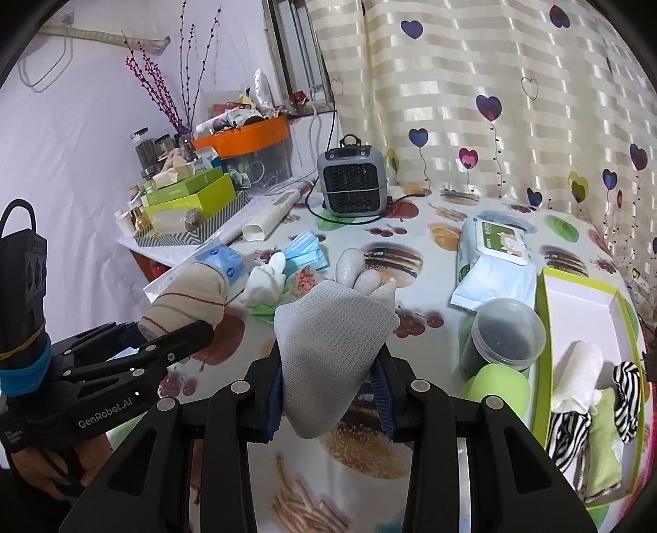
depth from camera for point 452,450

1.9 inches.

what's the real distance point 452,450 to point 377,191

16.7 inches.

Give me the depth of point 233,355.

10.6 inches.

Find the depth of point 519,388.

4.8 inches.

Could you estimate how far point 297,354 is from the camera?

3.7 inches.

